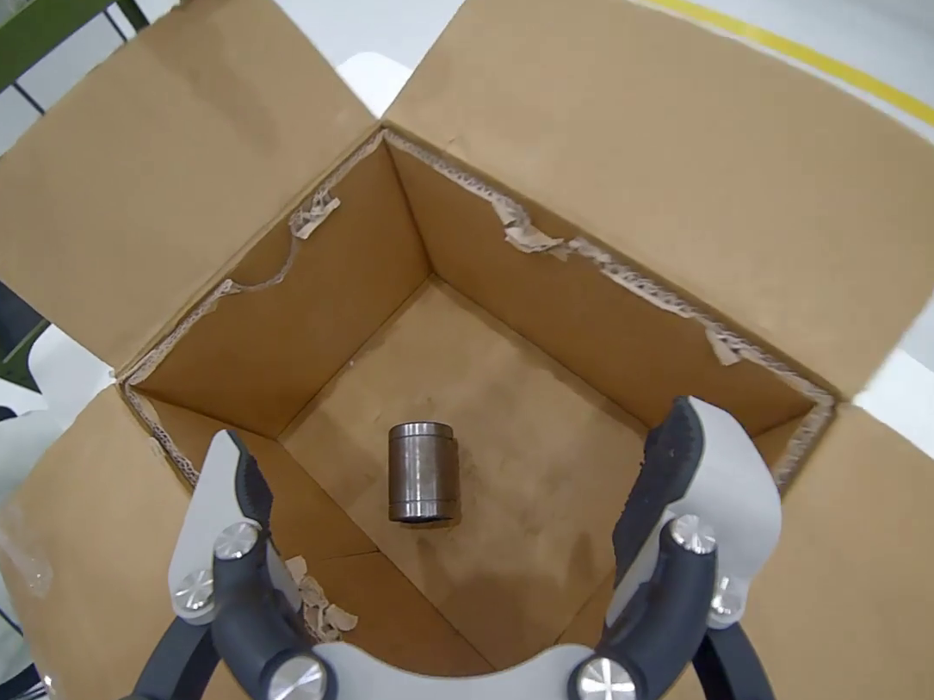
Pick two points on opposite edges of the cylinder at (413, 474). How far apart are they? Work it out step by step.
Physical span ≈ 5.3 cm
Edges: (387, 475), (459, 474)
Apparent span = √((459 - 387)² + (475 - 474)²) = 72 px
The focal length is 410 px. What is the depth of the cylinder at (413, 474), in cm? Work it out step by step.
Distance from the camera = focal length · physical span / apparent span = 410 · 5.3 / 72 = 30.2 cm
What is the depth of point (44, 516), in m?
0.213
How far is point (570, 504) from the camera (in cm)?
31.8
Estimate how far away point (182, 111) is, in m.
0.221
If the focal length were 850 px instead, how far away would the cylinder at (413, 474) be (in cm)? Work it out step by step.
Distance from the camera = focal length · physical span / apparent span = 850 · 5.3 / 72 = 62.6 cm
